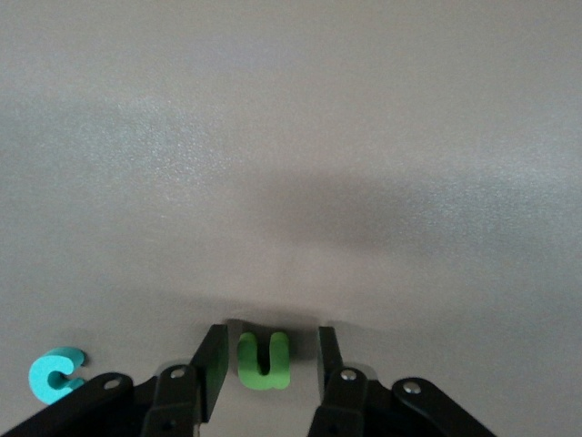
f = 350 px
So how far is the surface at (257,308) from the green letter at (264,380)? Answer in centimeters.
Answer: ~3.1 centimeters
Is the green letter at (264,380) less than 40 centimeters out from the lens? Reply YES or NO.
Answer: YES
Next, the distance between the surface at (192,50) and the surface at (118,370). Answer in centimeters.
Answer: I'd say 15.0 centimeters.
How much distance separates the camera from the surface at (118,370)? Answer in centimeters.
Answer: Maybe 16.6 centimeters.
